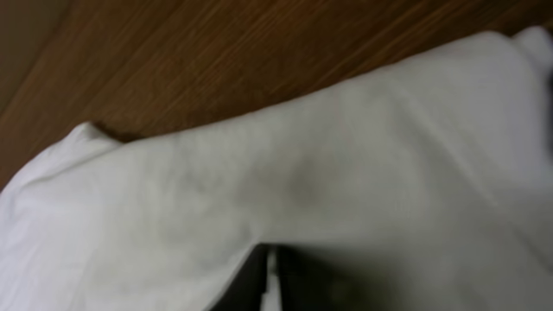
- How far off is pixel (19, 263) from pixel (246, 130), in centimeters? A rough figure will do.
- 22 cm
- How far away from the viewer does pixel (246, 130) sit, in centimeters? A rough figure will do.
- 12 cm
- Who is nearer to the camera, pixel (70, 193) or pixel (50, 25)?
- pixel (70, 193)
